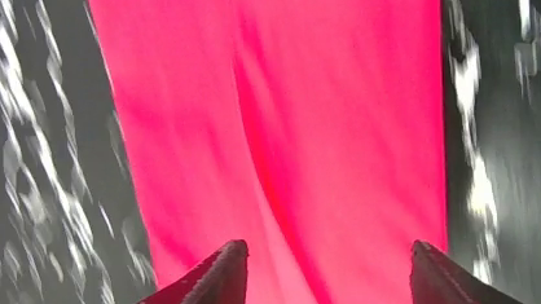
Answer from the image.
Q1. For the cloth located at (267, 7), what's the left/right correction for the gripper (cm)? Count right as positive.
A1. -3.7

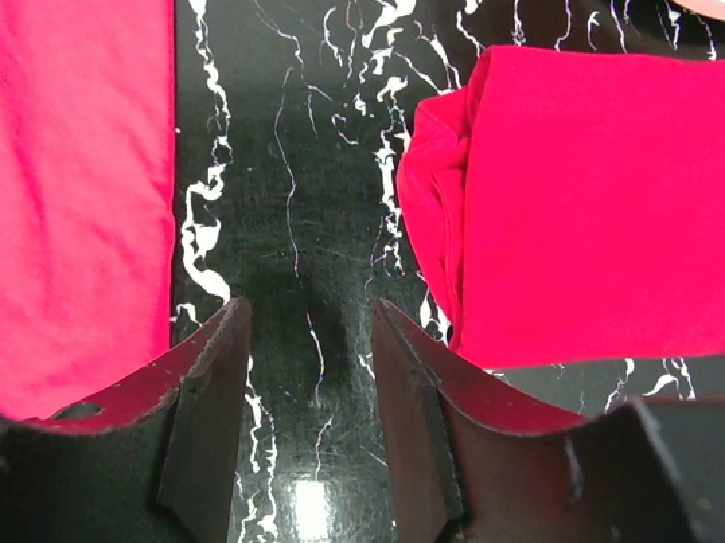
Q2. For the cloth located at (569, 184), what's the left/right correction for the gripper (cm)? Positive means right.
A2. +15.0

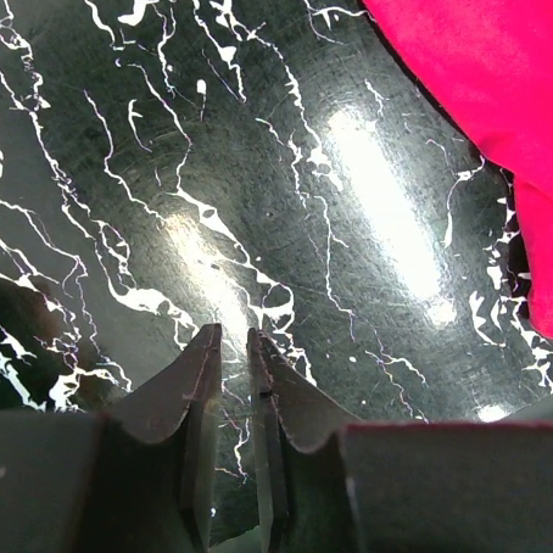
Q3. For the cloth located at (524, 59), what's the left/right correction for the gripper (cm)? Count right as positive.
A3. +13.6

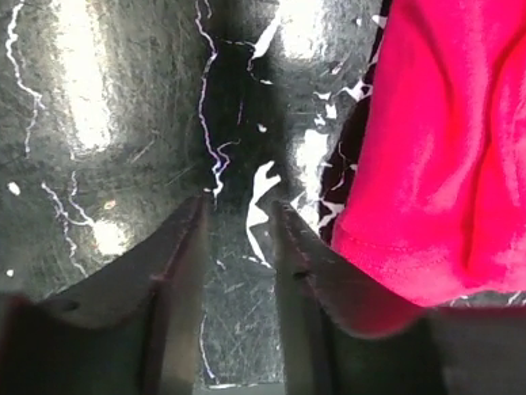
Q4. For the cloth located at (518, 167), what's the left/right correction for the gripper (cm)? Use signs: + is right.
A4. +8.1

